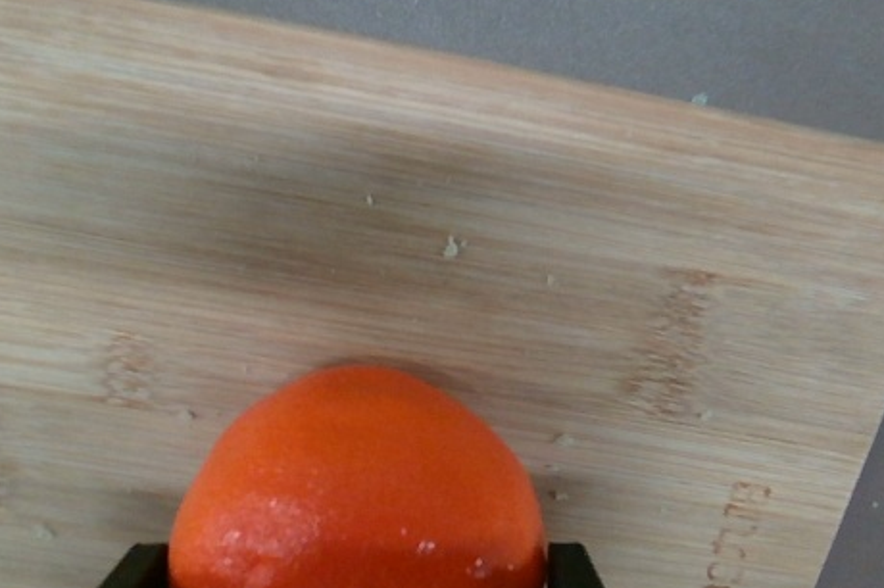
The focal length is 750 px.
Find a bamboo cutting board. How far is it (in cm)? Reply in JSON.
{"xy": [166, 210], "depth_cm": 16.1}
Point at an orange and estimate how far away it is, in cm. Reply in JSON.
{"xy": [358, 539], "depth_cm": 12.6}
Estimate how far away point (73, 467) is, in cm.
17.8
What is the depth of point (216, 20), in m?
0.151
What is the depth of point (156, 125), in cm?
15.6
